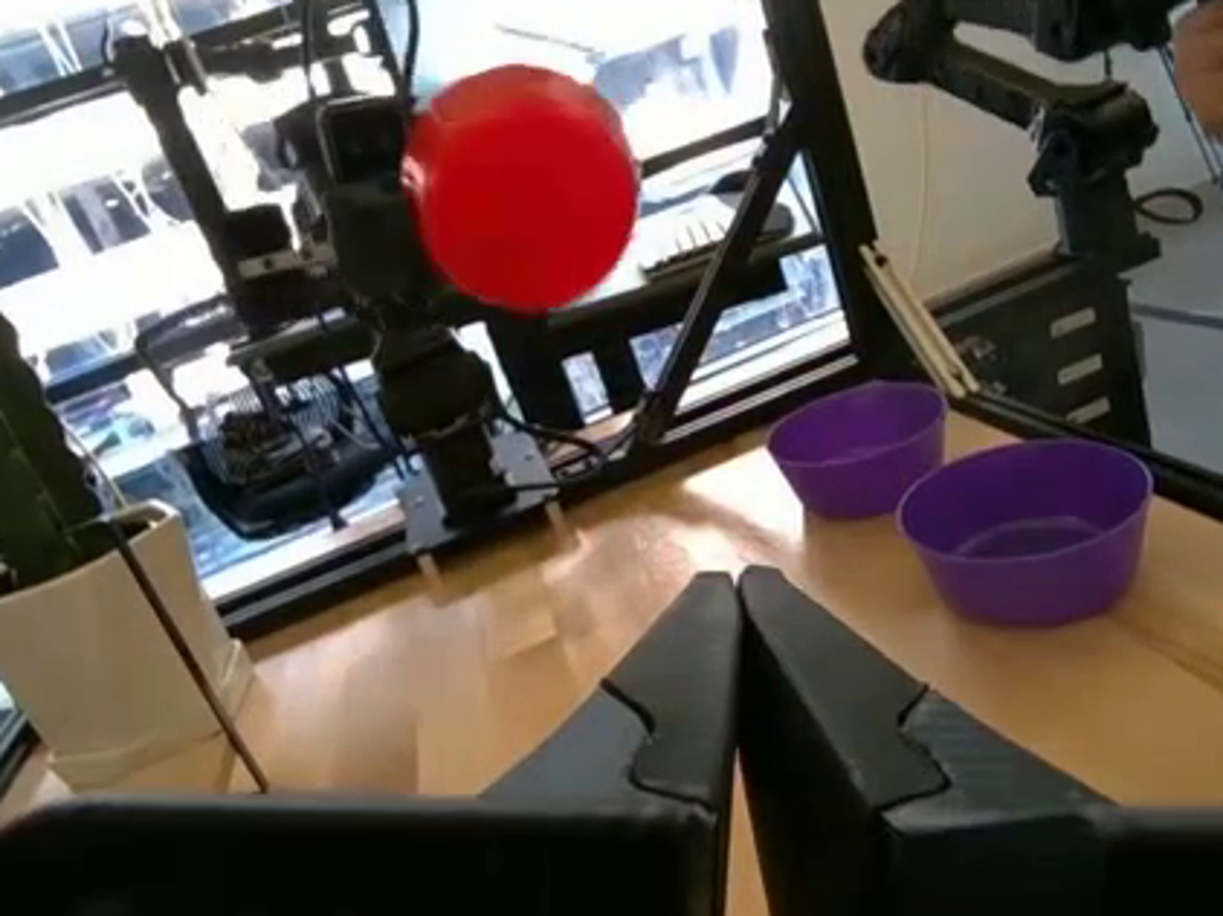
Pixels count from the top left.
**Centring the purple mini bowl at 1024,520 horizontally in the frame: does it need to travel right or left?
(a) left
(b) right**
(a) left

**Considering only width, is the purple mini bowl at 1024,520 narrow enough to pass between fingers opened to 300 millimeters?
(a) Yes
(b) No**
(a) Yes

